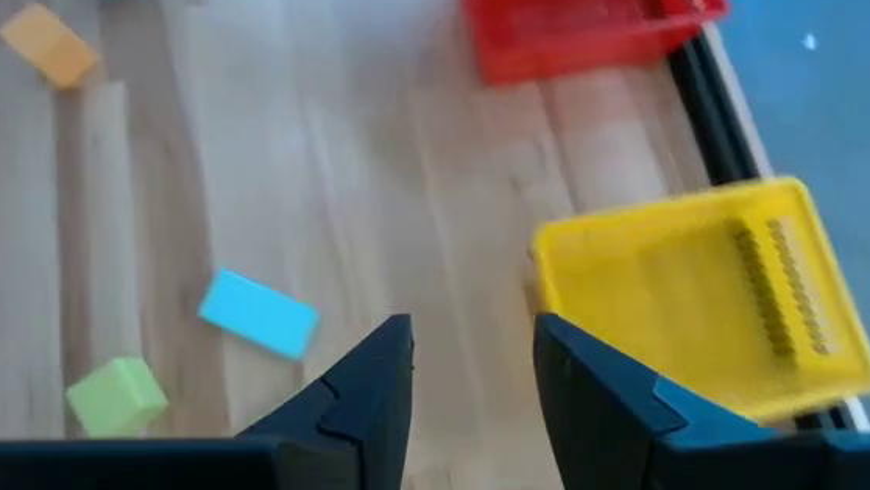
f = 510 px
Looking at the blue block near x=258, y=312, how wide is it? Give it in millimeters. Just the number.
30
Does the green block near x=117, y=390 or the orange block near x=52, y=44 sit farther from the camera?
orange block
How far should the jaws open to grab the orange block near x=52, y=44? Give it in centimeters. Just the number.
3.1
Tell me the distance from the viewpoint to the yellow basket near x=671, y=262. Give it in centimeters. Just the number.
31.3
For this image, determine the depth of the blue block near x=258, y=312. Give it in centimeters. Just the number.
28.0
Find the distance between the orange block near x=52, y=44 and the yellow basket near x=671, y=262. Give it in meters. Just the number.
0.396
